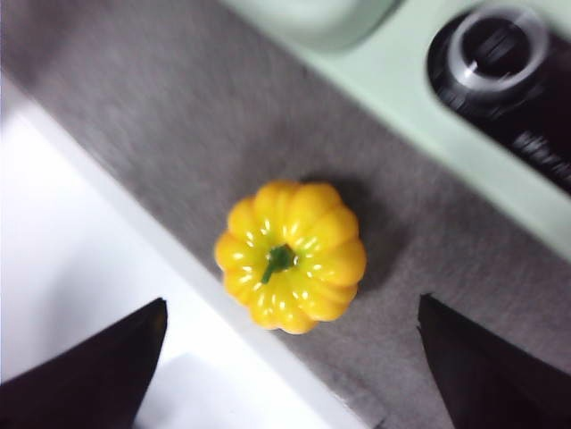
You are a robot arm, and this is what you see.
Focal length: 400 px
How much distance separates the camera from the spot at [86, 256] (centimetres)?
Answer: 30cm
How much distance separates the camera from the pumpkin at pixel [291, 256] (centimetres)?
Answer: 20cm
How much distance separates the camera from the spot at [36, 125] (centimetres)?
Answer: 32cm
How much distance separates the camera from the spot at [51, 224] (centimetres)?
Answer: 31cm
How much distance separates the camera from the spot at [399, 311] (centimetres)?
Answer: 23cm
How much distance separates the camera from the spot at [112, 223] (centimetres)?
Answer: 29cm
